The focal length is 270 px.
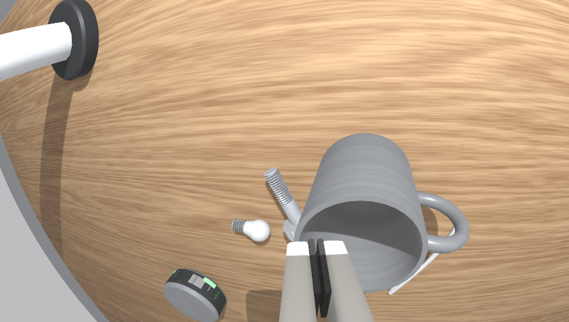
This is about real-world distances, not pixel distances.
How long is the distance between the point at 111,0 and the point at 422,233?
0.995ft

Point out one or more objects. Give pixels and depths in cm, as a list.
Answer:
- mug (372,225): 19.9 cm
- bulb (252,229): 23.5 cm
- bolt (284,201): 20.8 cm
- can (194,295): 29.3 cm

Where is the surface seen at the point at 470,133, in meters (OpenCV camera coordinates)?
(0.133, -0.019, 0.163)

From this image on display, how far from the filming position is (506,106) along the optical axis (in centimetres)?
14.6

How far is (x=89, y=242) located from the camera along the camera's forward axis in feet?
1.346

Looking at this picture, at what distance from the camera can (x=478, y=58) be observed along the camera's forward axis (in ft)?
0.459

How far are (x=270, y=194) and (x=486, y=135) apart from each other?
0.592 ft

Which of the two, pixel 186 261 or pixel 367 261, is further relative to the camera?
pixel 186 261

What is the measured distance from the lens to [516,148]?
0.508ft

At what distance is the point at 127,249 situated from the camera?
364 millimetres

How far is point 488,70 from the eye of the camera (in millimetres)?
141

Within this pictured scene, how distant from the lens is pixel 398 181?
13.4cm

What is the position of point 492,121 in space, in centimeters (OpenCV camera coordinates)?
(14.8, -2.8, 15.4)

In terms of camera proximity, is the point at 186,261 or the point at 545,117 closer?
the point at 545,117

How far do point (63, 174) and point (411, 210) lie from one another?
1.535 feet

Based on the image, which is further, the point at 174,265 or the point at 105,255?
the point at 105,255

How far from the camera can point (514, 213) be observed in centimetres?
17.5

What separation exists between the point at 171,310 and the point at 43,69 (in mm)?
447
